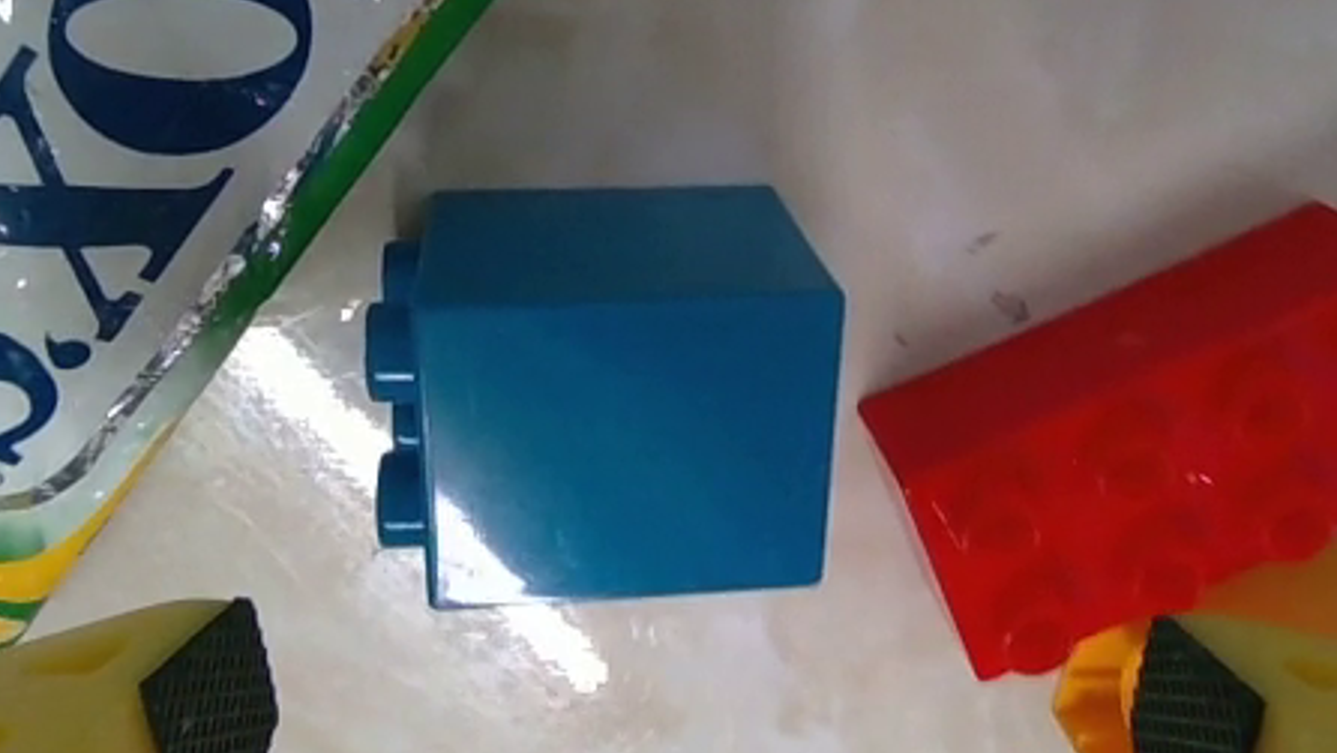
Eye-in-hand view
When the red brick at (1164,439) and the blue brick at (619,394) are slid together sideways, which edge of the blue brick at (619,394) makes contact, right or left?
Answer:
right
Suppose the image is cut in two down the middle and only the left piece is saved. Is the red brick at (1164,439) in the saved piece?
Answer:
no
